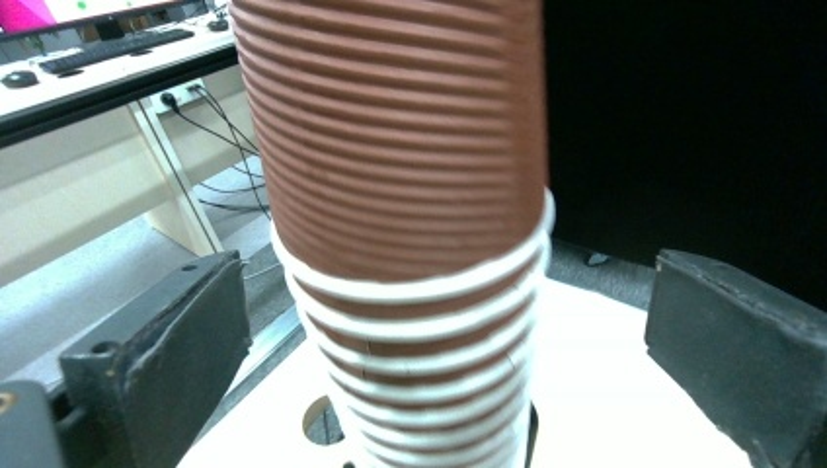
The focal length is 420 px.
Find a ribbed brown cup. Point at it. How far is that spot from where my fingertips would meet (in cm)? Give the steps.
Where the fingertips would meet: pixel (449, 262), depth ≈ 11.4 cm
Ribbed brown cup: pixel (394, 84), depth ≈ 8.4 cm
Forward = object depth - fingertip depth = 8.4 - 11.4 = -3.0 cm
Right of the fingertips ≈ -1.3 cm
Down from the fingertips ≈ -3.7 cm
Distance = √(forward² + right² + down²) = √((-3.0)² + (-1.3)² + (-3.7)²) = 4.9 cm
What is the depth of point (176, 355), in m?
0.067
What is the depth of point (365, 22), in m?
0.079
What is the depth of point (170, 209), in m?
1.463
